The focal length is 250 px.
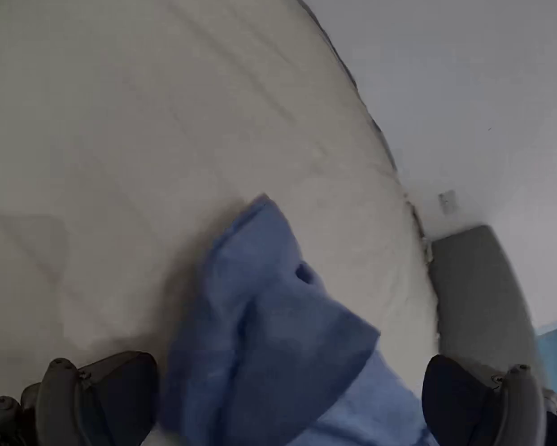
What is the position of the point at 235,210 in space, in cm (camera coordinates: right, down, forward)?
(-2.6, -0.8, 15.6)

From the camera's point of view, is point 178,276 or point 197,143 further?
point 197,143

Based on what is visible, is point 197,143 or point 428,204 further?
point 428,204

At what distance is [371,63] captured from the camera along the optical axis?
108.9cm

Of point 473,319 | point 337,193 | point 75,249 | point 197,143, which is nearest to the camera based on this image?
point 75,249

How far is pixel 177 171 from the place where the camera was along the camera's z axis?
129 mm

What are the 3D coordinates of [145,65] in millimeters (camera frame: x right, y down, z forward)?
(-82, -97, 125)

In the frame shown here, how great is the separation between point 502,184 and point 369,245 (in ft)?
4.939

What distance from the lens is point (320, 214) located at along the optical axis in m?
0.261

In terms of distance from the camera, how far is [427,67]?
3.278ft

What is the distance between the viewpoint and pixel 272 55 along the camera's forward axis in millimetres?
302

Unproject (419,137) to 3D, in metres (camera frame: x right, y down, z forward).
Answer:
(0.777, -0.490, 1.236)

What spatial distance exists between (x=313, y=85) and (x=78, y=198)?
0.437 m

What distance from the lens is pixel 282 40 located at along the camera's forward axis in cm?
37.3

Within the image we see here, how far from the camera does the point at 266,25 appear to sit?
0.333 m

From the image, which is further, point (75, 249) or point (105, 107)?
point (105, 107)

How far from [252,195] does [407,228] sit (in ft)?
3.036

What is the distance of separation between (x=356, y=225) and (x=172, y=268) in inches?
11.52

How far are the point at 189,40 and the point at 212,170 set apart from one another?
121 mm

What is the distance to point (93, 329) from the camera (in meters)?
0.072

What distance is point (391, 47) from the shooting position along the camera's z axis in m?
1.006

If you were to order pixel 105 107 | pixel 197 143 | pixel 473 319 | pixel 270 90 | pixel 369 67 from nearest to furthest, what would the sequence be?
1. pixel 105 107
2. pixel 197 143
3. pixel 270 90
4. pixel 473 319
5. pixel 369 67

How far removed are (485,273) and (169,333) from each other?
1568 mm
